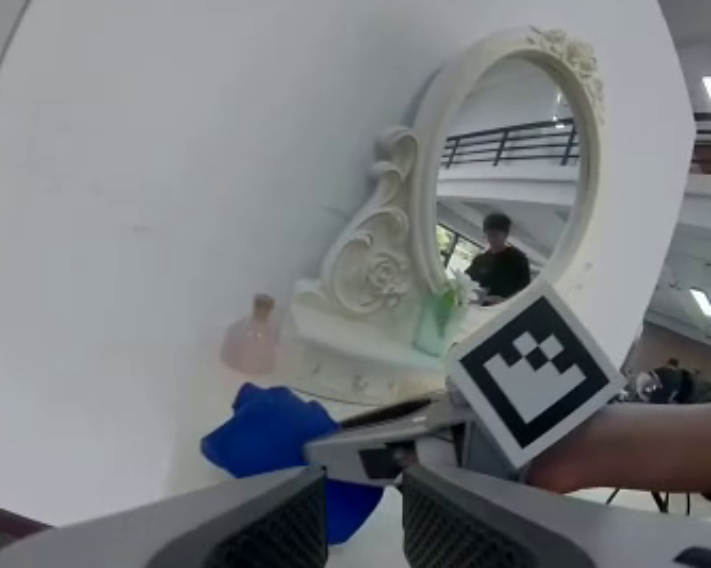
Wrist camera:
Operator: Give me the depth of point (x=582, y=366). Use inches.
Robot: 4.7 inches.
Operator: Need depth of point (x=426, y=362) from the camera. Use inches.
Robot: 18.9 inches.
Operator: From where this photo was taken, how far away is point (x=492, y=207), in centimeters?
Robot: 65.0 centimeters.
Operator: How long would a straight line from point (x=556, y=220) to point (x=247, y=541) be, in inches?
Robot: 34.7 inches.
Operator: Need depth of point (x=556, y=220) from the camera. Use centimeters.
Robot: 72.4 centimeters.
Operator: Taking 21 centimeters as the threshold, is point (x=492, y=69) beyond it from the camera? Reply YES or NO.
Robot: YES.
